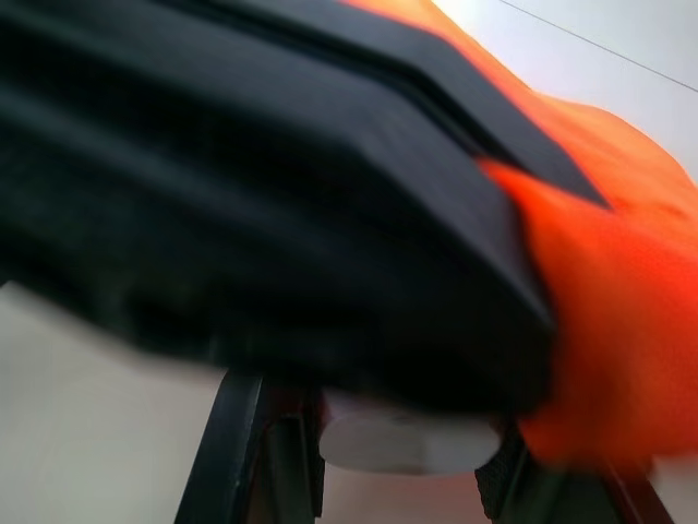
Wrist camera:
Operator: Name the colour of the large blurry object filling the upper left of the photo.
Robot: Black
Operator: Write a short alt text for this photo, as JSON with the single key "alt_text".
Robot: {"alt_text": "Close-up wrist-camera view of a blurry black object beside bright orange material, with gripper jaws at the bottom edge"}
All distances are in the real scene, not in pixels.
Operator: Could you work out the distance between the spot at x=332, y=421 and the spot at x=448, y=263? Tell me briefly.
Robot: Best guess: 2.9 cm.
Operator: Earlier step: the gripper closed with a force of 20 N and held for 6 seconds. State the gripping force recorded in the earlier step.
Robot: The gripper closed with a force of 20 N.
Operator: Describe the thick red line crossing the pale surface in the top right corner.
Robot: The line in the top right corner is thin and dark, not thick and red.
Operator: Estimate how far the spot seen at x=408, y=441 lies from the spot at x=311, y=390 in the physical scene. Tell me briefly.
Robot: I get 1.7 cm.
